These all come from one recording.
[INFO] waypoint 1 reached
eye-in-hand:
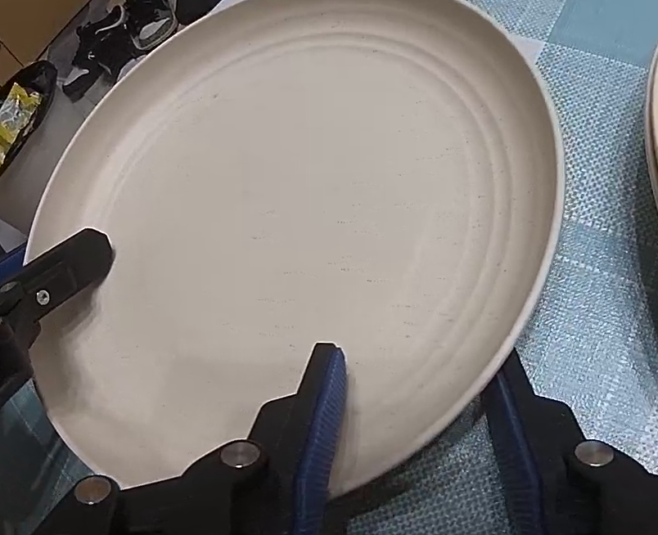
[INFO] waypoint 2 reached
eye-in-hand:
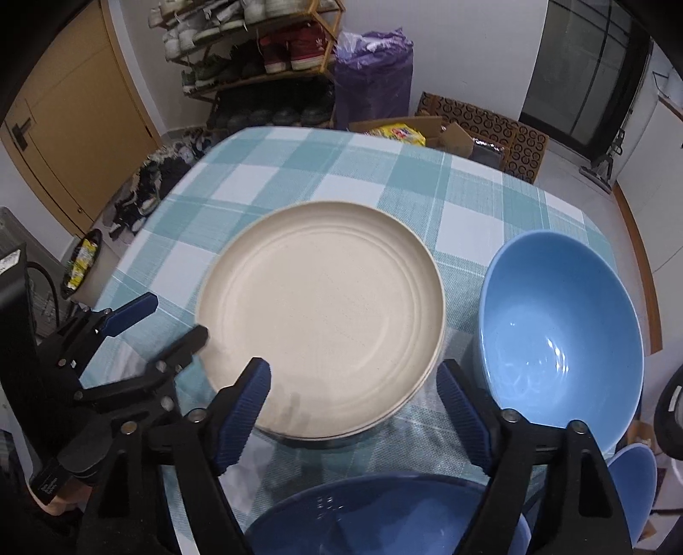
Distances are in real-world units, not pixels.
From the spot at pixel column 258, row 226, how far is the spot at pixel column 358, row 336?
Around 0.136 metres

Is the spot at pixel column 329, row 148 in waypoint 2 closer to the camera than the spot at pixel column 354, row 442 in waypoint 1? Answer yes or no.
No

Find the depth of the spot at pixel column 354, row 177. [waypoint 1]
Around 0.159 metres

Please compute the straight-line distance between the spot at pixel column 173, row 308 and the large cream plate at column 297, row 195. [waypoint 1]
Around 0.057 metres

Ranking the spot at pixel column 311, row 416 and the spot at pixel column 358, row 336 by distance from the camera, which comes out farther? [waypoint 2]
The spot at pixel column 358, row 336

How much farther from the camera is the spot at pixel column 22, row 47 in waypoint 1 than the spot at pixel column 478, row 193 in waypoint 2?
1.084 metres

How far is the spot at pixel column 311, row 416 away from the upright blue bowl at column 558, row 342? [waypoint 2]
Around 0.232 metres

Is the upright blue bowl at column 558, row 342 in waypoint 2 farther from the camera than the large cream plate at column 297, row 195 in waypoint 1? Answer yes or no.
Yes

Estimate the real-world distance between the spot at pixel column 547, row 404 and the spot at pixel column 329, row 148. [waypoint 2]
Around 0.406 metres

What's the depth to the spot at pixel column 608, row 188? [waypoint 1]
Around 0.134 metres

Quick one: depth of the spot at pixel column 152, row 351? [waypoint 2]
Around 0.214 metres

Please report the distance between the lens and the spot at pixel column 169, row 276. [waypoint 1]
Around 0.171 metres

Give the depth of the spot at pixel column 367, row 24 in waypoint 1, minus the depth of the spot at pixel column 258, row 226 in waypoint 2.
-0.047 metres

